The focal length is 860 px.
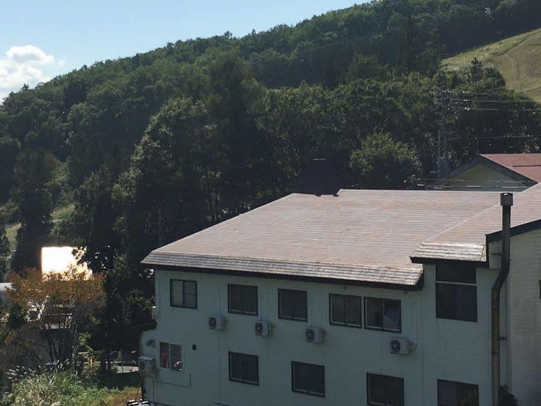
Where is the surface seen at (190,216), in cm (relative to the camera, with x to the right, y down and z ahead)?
(-586, 96, 6330)

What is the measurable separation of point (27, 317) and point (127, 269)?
6.86m

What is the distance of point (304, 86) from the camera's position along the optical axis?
76134mm

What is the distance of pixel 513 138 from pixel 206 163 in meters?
23.2

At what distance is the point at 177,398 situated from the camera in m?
28.6

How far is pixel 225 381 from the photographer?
2711 cm

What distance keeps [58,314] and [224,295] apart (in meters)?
24.7

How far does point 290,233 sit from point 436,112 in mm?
40467

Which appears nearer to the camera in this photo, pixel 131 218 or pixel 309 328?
pixel 309 328

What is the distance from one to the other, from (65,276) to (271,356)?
93.1 ft

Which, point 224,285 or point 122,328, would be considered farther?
point 122,328

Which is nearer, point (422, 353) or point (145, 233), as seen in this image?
point (422, 353)

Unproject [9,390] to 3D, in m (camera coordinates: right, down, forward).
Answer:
(-11.19, 8.01, 37.12)

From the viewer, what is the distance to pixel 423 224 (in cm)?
2628

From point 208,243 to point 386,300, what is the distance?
317 inches

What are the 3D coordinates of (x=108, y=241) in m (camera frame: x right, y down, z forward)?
(-11.92, 2.82, 63.29)

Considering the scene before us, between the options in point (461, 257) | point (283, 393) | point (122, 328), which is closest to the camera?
point (461, 257)

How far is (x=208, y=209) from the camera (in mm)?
64745

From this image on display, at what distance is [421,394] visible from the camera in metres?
22.1

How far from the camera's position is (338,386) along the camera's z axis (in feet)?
79.1

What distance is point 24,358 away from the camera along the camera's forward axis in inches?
1903

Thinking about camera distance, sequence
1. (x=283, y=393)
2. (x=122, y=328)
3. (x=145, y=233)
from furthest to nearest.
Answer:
1. (x=145, y=233)
2. (x=122, y=328)
3. (x=283, y=393)

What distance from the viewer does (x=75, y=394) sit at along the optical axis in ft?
126
